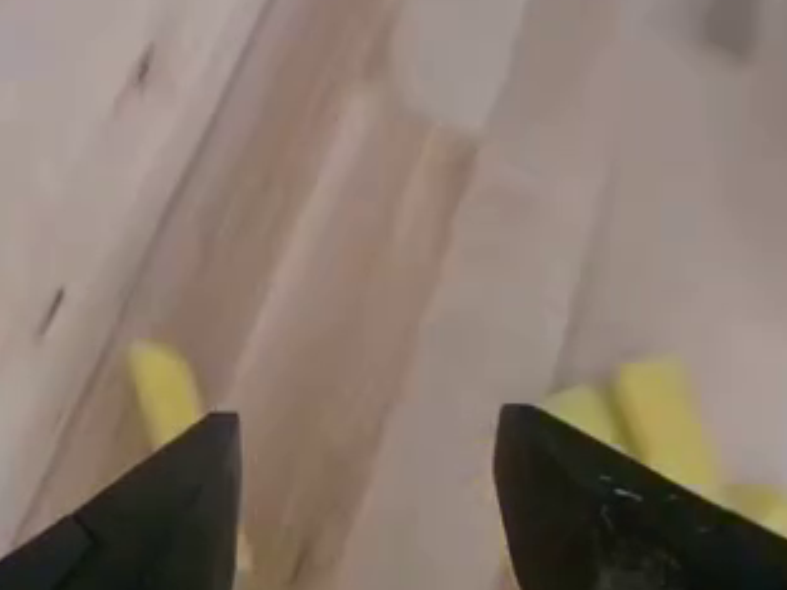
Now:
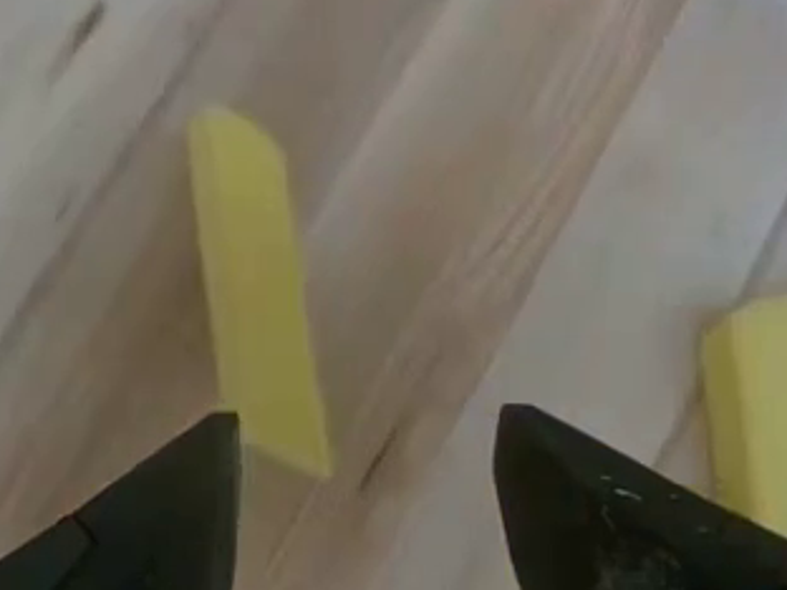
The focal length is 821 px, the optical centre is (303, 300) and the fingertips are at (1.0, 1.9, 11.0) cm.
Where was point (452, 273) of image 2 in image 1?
[328, 422]
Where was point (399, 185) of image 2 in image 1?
[279, 367]
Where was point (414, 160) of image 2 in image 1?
[287, 348]
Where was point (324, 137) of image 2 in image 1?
[220, 345]
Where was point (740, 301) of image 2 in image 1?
[547, 396]
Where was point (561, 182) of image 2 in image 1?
[396, 347]
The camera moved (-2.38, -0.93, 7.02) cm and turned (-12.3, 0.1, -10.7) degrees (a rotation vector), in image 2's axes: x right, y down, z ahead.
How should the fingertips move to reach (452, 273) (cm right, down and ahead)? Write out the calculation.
In image 1: (328, 422)
Lens distortion: small
With the camera's turn undone = (328, 422) rotated by (12.3, -0.1, 10.7) degrees = (320, 248)
Parallax in x = 320 - 452 = -132 px
Pixels from centre = 320 - 303 = 17 px
Depth = (focal length * move right - pixels from centre * move ahead) / parallax = (821 * (-2.38) - 17 * 7.02) / (-132) = (-1953.98 - 119.34) / (-132) = -2073.32 / (-132) = 15.7 cm
Right of the camera = (x - centre x) * depth / focal length = (452 - 303) * 15.7 / 821 = 2.8 cm
Down from the camera = (y - centre y) * depth / focal length = (273 - 300) * 15.7 / 821 = -0.5 cm
From the fingertips = (right, down, depth) - fingertips = (2.8, -0.5, 15.7) - (1.0, 1.9, 11.0) = (1.8, -2.4, 4.7) cm
Would closing now pinch that exact spot? no
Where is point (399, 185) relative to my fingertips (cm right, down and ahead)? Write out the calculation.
In image 1: (279, 367)
Lens distortion: small
With the camera's turn undone = (279, 367) rotated by (12.3, -0.1, 10.7) degrees = (282, 185)
Parallax in x = 282 - 399 = -117 px
Pixels from centre = 282 - 303 = -21 px
Depth = (focal length * move right - pixels from centre * move ahead) / parallax = (821 * (-2.38) - (-21) * 7.02) / (-117) = (-1953.98 - (-147.42)) / (-117) = -1806.56 / (-117) = 15.4 cm
Right of the camera = (x - centre x) * depth / focal length = (399 - 303) * 15.4 / 821 = 1.8 cm
Down from the camera = (y - centre y) * depth / focal length = (185 - 300) * 15.4 / 821 = -2.2 cm
From the fingertips = (right, down, depth) - fingertips = (1.8, -2.2, 15.4) - (1.0, 1.9, 11.0) = (0.8, -4.1, 4.4) cm
Would closing now pinch that exact spot? no
